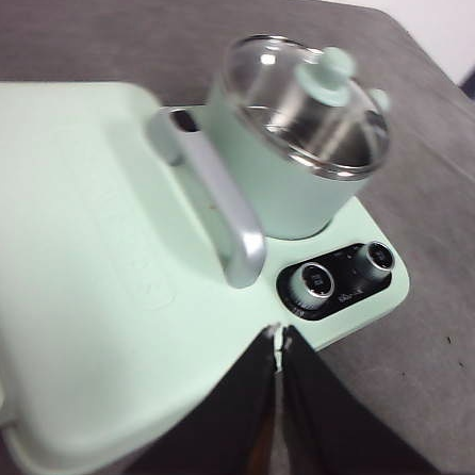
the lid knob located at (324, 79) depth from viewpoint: 371 millimetres
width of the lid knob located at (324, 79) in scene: 43 millimetres
